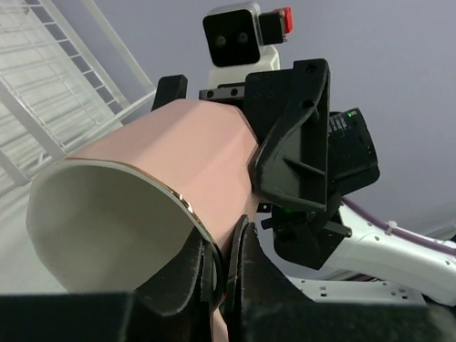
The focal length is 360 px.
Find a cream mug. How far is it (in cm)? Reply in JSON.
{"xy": [115, 209], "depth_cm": 16.0}
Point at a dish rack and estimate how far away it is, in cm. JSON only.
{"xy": [32, 95], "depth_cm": 47.1}
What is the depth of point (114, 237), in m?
0.162
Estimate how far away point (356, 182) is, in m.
0.329
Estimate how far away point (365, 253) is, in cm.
37.2
